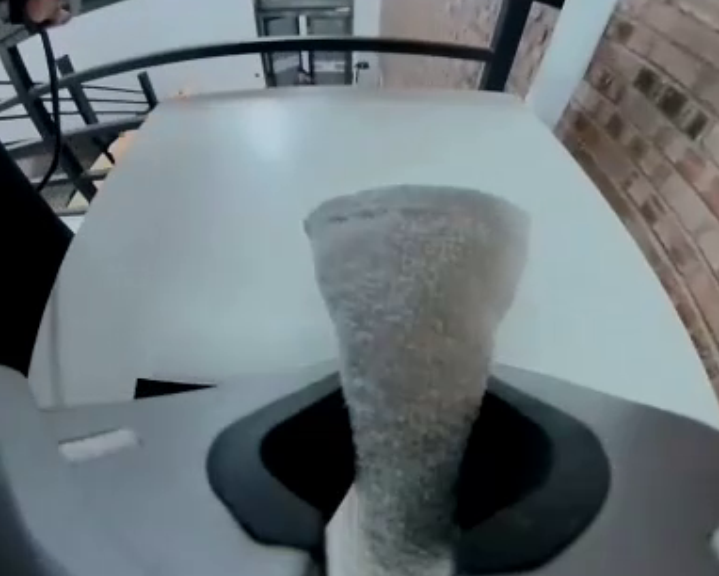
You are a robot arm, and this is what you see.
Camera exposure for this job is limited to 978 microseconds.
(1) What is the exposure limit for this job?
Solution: 978 microseconds
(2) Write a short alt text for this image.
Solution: A gripper's view of a fuzzy grey object over a white table beside a brick wall.
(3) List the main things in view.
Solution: Fuzzy grey object, white table, gripper, dark railing, brick wall
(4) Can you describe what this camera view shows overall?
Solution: A fuzzy grey object that widens toward the top stands out in front of a pale, smooth tabletop, with parts of the gripper along the bottom edge. Behind the table there is a dark metal railing, and a brick wall runs down the right side.
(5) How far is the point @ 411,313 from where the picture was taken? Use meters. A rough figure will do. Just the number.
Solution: 0.08
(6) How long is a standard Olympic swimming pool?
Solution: A standard Olympic swimming pool is 50 metres long.
